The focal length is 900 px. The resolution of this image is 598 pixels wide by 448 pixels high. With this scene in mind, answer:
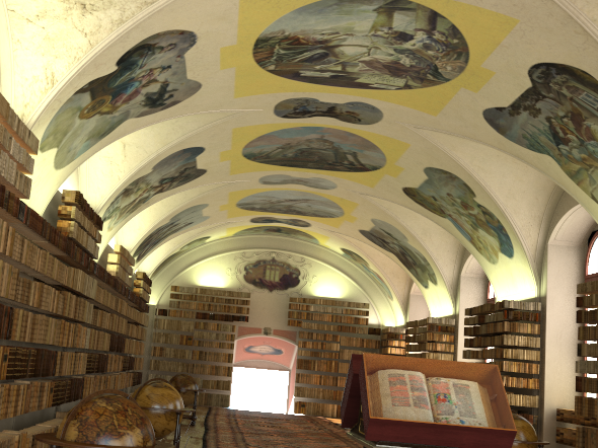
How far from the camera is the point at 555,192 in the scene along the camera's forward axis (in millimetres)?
21223

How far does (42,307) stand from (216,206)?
16.1 m

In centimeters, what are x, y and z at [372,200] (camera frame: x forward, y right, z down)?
(2807, 227, -75)

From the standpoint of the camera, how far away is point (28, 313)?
13903mm

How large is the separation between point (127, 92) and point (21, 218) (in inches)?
147

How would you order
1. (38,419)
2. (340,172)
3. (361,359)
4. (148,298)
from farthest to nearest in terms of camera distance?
(148,298)
(340,172)
(38,419)
(361,359)

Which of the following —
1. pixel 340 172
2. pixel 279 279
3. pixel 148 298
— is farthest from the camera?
pixel 279 279

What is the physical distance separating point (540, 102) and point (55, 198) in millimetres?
9668

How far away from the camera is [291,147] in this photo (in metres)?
23.6

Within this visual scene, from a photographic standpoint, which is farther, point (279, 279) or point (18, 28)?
point (279, 279)

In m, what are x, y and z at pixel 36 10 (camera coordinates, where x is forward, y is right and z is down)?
(12.55, -3.75, -3.05)

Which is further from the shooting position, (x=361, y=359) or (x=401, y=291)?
(x=401, y=291)

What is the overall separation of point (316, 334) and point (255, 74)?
22.2m

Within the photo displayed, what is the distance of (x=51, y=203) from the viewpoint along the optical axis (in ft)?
58.8

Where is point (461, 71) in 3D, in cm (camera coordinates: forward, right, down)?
(1621, 290, -273)

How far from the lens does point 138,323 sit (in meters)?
33.5

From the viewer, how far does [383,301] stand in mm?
39347

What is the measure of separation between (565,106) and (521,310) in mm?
8651

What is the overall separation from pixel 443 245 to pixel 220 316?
476 inches

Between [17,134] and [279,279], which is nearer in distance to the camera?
[17,134]

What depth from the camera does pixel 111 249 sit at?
91.9ft

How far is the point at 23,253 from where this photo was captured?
1315 cm

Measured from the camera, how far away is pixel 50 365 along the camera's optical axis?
16.0m
